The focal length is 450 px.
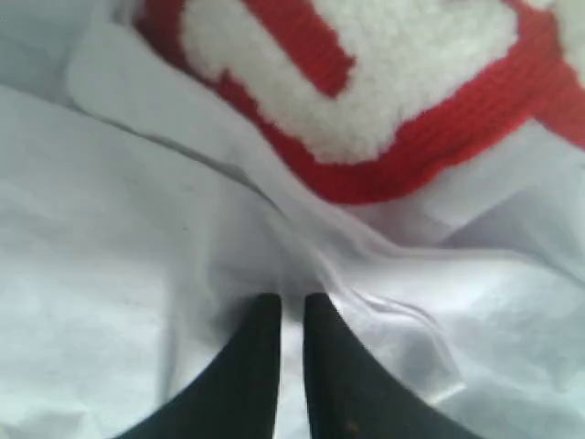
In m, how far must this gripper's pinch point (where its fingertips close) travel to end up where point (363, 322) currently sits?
0.020

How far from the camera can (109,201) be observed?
0.358ft

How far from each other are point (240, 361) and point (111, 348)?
51 mm

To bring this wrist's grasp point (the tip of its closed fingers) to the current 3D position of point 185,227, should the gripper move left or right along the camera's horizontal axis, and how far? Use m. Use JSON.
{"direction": "left", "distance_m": 0.026}

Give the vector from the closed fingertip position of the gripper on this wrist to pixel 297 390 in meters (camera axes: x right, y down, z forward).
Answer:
(0.002, 0.019, 0.003)

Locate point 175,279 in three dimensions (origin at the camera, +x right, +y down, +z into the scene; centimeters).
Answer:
(-2.9, 2.0, 11.4)

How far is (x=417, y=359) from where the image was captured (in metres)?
0.123

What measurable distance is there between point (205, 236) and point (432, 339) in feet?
0.219

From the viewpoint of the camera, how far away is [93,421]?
0.119m

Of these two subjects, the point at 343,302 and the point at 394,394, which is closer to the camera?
the point at 394,394

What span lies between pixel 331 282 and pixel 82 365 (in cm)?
6.7

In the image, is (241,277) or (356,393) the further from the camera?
(241,277)

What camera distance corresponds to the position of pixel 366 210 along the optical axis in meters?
0.117

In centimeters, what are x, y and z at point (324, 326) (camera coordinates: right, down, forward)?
(0.7, 2.7, 9.7)

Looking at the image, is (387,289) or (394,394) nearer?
(394,394)

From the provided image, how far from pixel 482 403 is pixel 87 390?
0.348 ft

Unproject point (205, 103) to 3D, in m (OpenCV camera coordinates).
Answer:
(-0.021, -0.023, 0.108)

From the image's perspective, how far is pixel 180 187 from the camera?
0.363ft

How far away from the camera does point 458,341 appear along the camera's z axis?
12.3 cm

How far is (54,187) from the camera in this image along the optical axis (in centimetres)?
10.7

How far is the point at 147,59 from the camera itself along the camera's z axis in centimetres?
10.5

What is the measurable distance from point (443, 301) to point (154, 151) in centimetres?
8.4

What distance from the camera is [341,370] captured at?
3.14 inches

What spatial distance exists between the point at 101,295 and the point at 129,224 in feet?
0.064
